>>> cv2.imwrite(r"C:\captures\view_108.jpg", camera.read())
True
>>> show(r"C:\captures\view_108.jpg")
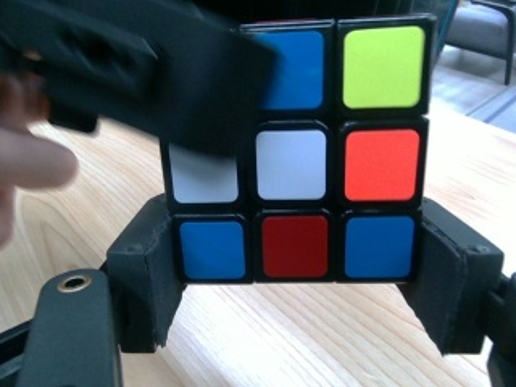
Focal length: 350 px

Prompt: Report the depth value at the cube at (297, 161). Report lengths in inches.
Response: 2.9 in.

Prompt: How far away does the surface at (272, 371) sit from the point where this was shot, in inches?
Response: 6.7 in.

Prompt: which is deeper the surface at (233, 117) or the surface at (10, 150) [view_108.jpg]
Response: The surface at (10, 150).

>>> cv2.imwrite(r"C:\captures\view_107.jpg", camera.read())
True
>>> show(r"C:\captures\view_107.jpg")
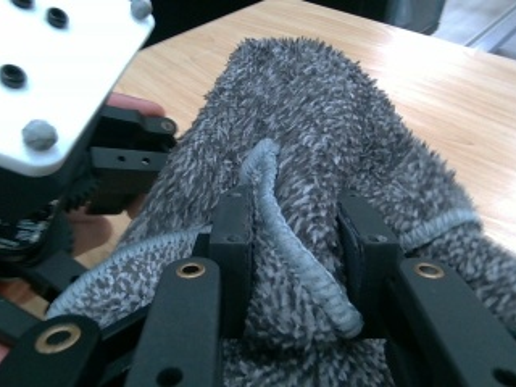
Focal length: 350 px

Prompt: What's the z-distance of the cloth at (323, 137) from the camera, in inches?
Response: 4.1 in.

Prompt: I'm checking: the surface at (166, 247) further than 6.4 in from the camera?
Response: No.

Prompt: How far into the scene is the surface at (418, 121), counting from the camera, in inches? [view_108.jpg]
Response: 2.8 in.

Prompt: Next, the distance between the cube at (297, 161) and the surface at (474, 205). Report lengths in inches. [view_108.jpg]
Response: 11.0 in.

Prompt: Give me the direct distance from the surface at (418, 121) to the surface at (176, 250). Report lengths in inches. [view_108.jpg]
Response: 2.3 in.

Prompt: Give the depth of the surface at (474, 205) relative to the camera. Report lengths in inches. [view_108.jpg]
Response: 11.6 in.

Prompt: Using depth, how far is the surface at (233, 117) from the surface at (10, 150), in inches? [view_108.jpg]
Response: 3.6 in.

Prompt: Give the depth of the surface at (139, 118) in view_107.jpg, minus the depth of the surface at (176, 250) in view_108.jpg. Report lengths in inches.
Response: 2.5 in.

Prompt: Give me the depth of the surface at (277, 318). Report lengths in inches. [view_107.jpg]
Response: 3.0 in.

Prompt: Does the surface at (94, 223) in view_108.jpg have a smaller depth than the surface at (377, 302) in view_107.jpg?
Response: No.

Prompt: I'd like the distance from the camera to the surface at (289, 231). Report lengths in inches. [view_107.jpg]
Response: 3.4 in.

